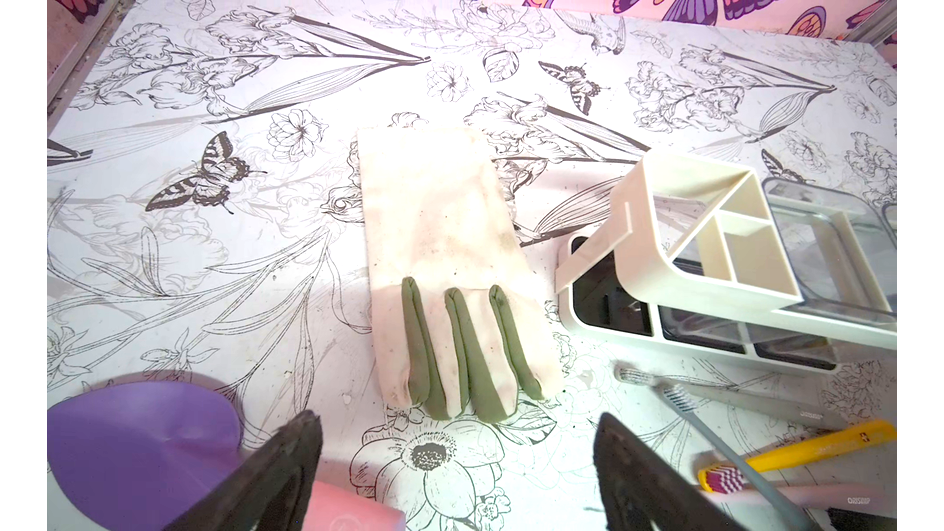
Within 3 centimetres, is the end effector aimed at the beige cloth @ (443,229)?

Yes.

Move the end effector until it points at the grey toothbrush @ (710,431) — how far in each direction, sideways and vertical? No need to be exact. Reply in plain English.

The horizontal and vertical correction to target the grey toothbrush @ (710,431) is 19 centimetres right and 12 centimetres down.

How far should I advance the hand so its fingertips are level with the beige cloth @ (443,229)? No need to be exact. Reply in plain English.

The beige cloth @ (443,229) lies ahead of the gripper tips, along the gripper axis, by 17 centimetres.

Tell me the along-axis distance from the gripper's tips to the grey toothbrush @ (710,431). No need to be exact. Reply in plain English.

The along-axis distance from the fingertips to the grey toothbrush @ (710,431) works out to 8 centimetres.

